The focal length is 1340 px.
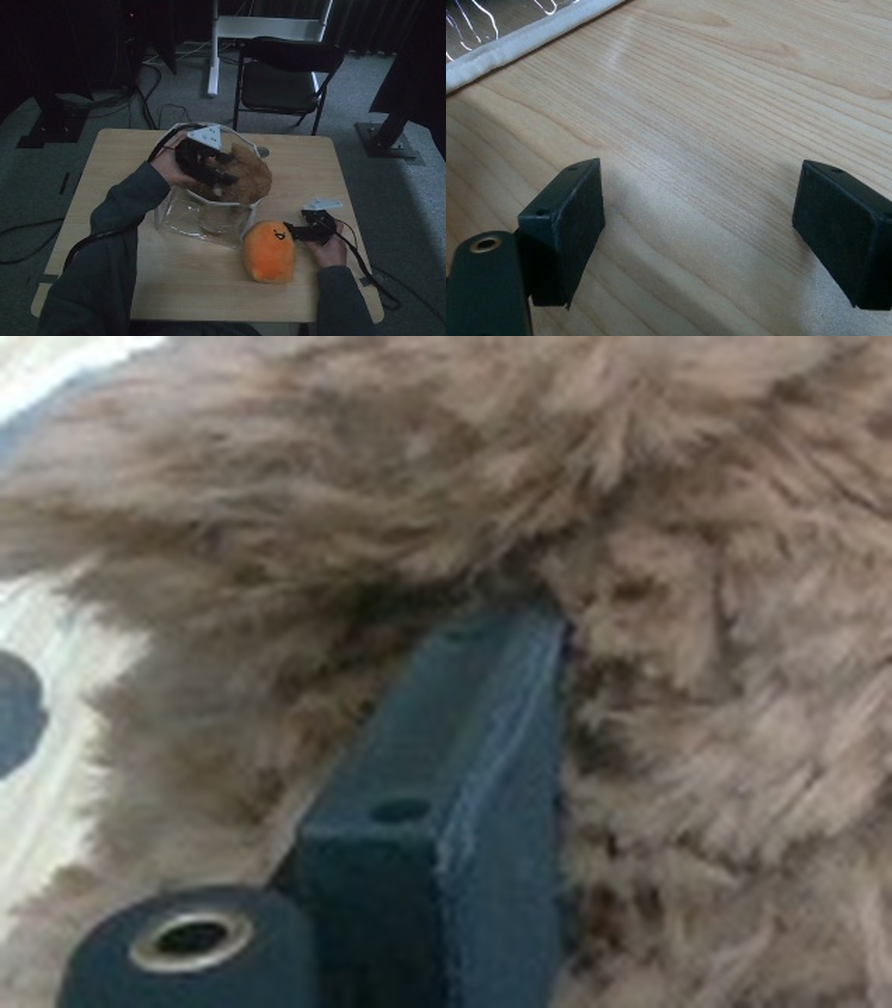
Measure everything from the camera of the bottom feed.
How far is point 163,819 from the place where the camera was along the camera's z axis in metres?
0.118

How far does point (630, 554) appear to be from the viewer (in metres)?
0.100

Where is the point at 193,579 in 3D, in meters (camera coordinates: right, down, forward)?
(-0.018, -0.007, 0.108)

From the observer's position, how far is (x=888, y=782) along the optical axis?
0.090 m

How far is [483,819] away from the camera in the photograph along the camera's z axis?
0.077 m

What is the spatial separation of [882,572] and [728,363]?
0.022 metres

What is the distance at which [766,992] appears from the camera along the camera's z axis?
9.1cm

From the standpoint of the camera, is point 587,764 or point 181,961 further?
point 587,764

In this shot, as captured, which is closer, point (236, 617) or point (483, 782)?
point (483, 782)

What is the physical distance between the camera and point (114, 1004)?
6.8 cm

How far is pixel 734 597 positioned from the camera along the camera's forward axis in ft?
0.317

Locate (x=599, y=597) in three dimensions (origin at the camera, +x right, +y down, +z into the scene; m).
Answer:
(0.012, -0.006, 0.100)

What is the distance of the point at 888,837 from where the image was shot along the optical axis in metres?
0.090

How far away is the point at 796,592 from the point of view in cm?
10.0

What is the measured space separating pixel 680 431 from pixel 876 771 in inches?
1.15

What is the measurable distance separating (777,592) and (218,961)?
0.163ft

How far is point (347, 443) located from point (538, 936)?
0.131ft

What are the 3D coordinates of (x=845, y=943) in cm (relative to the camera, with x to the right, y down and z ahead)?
(2.8, 1.9, 9.0)

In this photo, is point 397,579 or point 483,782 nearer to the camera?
point 483,782

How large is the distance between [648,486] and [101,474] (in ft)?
0.134

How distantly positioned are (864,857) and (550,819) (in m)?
0.022
